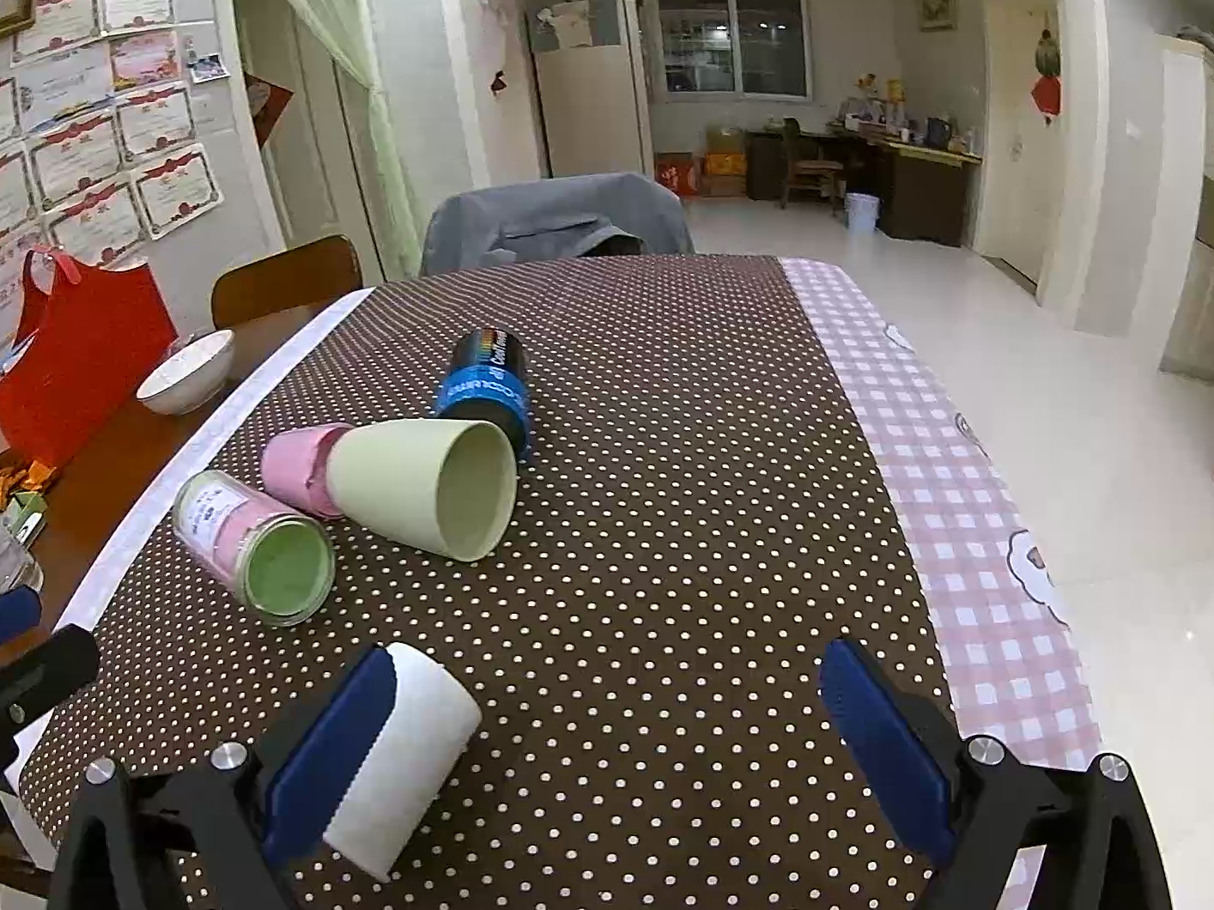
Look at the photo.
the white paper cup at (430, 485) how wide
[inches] 2.7
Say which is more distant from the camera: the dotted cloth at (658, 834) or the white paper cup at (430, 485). white paper cup
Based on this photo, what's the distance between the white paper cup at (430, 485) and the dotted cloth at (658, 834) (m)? 0.192
